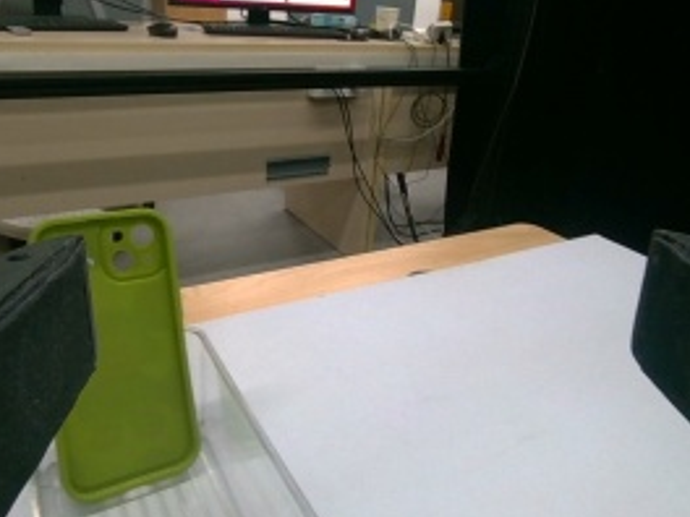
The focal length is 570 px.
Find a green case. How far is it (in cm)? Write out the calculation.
Position in the image: (129, 434)
Edge pixels: (97, 215), (133, 487)
Size in pixels = sqrt((133 - 97)^2 + (487 - 215)^2) = 274 px
Actual size ≈ 15.3 cm
Depth = focal length * actual size / size in pixels = 570 * 15.3 / 274 = 31.8 cm
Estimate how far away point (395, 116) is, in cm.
182.2
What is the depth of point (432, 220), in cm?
220.0
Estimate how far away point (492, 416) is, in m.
0.392
